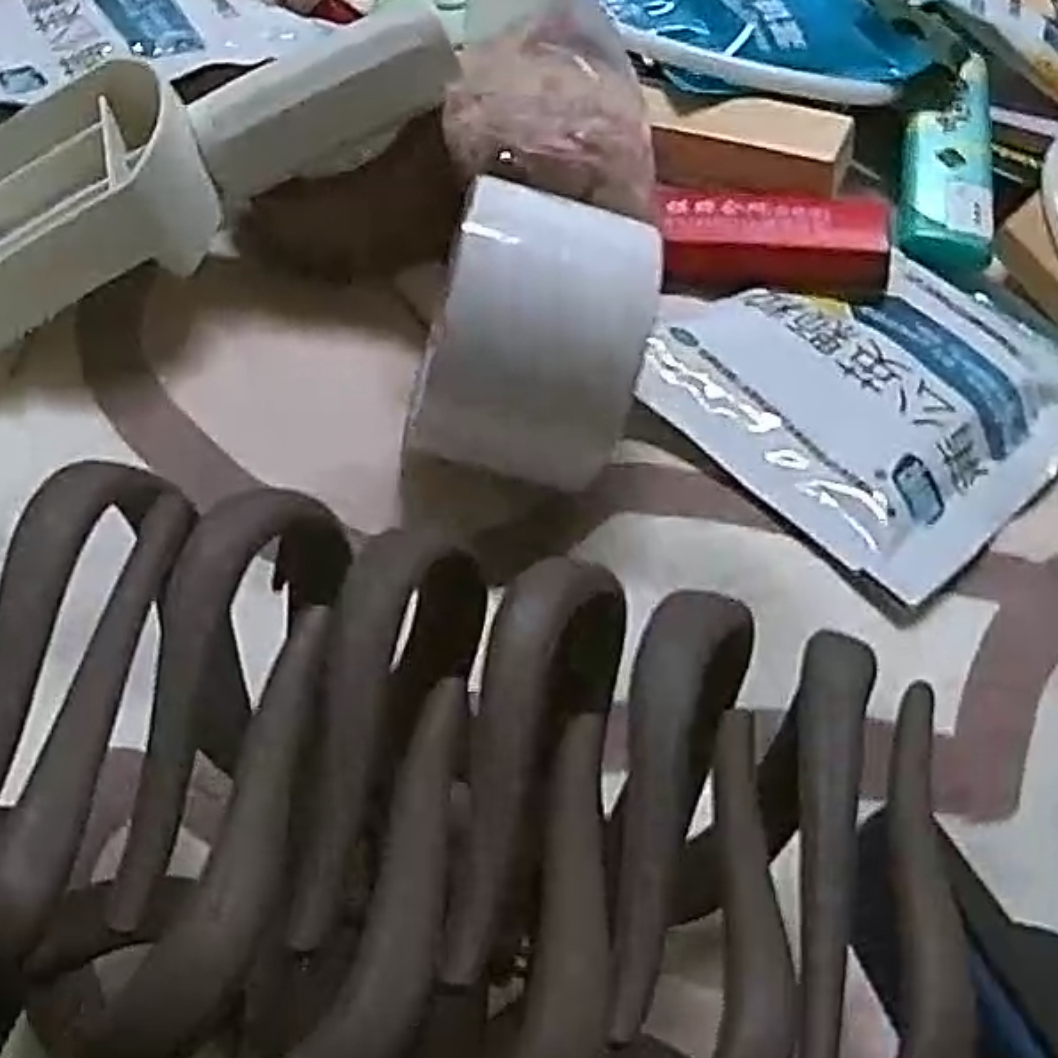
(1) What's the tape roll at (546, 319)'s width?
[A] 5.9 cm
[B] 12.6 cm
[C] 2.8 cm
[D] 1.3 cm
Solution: [C]
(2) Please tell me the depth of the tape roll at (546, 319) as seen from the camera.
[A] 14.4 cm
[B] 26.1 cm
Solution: [A]
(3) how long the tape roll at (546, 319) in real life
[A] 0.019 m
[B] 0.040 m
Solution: [B]
